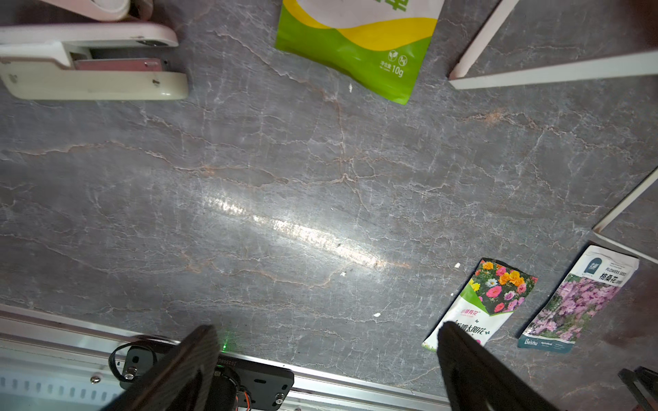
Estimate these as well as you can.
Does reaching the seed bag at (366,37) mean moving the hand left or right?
Right
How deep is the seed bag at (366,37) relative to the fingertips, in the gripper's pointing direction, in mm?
152 millimeters
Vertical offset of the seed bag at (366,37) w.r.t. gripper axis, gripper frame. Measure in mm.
Up 115 millimeters
